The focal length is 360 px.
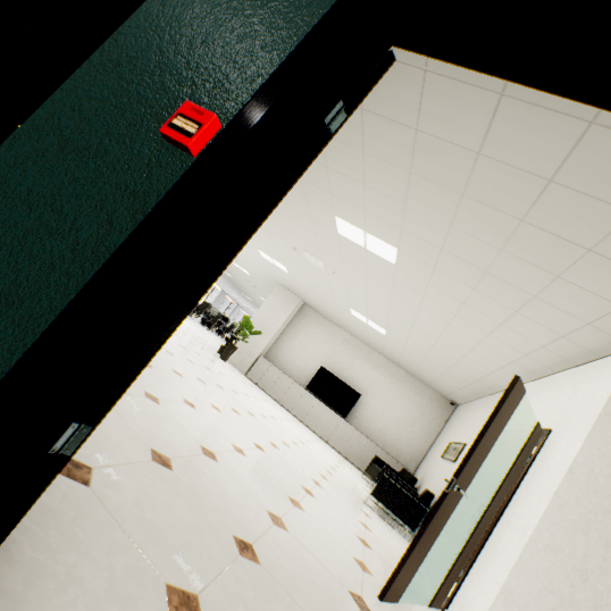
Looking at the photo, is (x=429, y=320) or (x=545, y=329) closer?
(x=545, y=329)

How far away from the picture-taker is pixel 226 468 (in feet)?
9.86

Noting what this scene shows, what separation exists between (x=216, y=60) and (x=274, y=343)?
1091 cm

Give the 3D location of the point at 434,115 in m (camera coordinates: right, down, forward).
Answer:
(0.92, -1.36, 2.63)

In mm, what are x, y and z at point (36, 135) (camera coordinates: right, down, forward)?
(-885, -559, 1139)

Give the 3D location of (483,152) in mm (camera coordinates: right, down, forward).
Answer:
(1265, -1095, 2648)

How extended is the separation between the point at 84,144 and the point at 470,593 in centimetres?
445

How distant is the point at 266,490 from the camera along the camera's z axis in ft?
10.6

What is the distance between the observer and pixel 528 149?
2.41m

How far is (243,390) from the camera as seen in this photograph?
804 centimetres

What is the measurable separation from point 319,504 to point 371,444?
6.29 meters

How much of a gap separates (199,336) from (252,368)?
253 cm

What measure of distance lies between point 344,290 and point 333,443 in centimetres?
468

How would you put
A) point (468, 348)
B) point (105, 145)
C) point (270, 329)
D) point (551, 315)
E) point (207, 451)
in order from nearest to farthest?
point (105, 145) → point (207, 451) → point (551, 315) → point (468, 348) → point (270, 329)

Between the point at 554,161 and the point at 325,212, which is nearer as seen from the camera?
the point at 554,161

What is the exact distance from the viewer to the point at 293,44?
107cm

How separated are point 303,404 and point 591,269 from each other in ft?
27.8

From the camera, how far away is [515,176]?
8.73ft

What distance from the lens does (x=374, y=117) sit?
3000 millimetres

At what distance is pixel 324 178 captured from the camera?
4.35m

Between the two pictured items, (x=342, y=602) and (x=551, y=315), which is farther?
(x=551, y=315)

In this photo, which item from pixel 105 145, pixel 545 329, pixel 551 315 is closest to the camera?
pixel 105 145

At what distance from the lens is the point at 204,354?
8.88m
